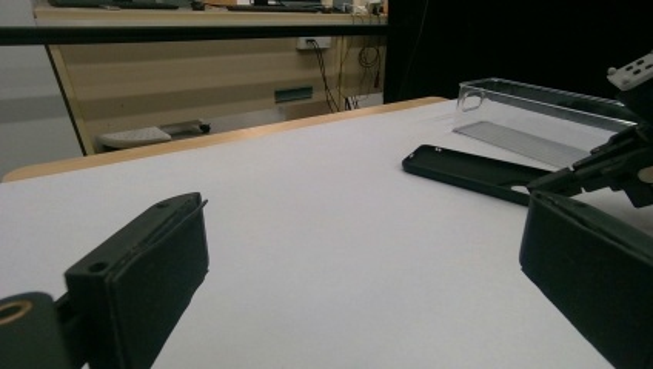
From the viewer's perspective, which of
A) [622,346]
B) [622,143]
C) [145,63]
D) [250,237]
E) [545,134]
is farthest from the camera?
[145,63]

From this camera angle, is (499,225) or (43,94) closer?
(499,225)

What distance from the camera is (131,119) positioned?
1317 millimetres

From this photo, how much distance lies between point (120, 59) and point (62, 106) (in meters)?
0.258

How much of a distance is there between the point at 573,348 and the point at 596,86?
102.0 centimetres

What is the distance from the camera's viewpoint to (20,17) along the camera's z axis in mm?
991

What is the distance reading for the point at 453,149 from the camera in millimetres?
428

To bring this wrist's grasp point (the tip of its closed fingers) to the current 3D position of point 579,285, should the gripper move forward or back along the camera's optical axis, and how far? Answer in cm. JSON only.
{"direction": "back", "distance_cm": 4.1}

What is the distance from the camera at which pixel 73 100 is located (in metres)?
1.179

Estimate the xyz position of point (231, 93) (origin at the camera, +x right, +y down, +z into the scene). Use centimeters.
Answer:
(-42.9, -41.2, 149.4)

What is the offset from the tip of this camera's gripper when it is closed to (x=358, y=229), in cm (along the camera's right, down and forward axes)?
(1.7, 3.2, 17.6)

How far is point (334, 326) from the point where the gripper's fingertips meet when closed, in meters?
0.118

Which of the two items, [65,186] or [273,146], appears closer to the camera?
[65,186]

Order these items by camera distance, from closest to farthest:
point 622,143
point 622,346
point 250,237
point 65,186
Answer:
point 622,346 < point 250,237 < point 622,143 < point 65,186

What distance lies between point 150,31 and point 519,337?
3.637ft

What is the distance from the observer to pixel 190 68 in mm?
1353

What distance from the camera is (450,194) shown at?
348 mm

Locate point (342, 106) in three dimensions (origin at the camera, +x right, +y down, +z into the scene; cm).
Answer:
(8.4, -43.4, 185.9)

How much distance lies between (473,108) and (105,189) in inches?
18.82

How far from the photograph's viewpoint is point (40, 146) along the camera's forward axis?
1.158 meters

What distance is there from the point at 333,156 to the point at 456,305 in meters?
0.250

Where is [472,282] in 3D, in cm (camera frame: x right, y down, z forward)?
(10.3, 7.0, 23.7)

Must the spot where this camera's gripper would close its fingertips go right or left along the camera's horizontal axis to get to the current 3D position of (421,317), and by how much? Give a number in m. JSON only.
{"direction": "right", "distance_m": 0.049}

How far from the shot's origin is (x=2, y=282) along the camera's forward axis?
22.3cm

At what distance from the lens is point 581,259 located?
0.237 feet

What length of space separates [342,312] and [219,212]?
154 millimetres

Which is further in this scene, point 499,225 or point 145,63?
point 145,63
